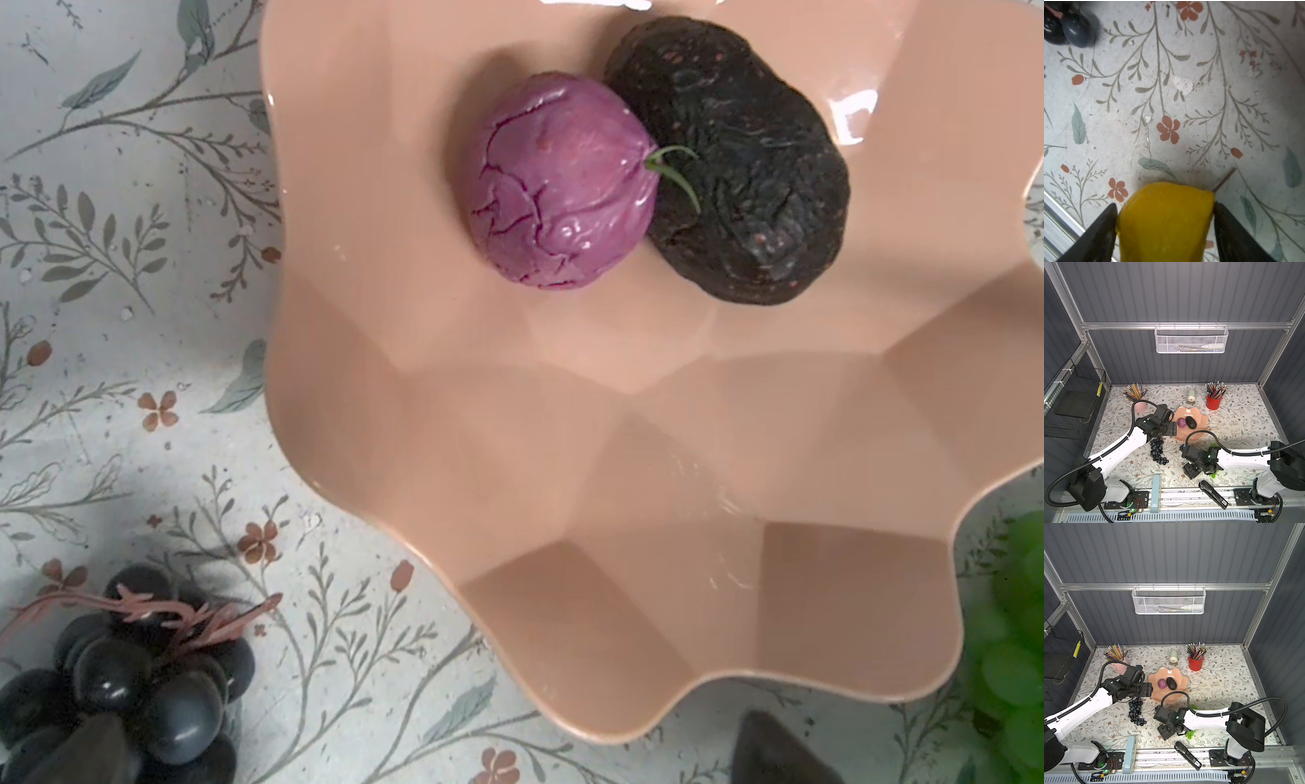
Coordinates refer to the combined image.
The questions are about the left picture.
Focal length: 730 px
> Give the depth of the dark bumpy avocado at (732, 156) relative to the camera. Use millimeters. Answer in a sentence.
Its depth is about 206 mm.
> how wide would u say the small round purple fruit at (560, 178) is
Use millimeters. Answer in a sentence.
It's about 54 mm across.
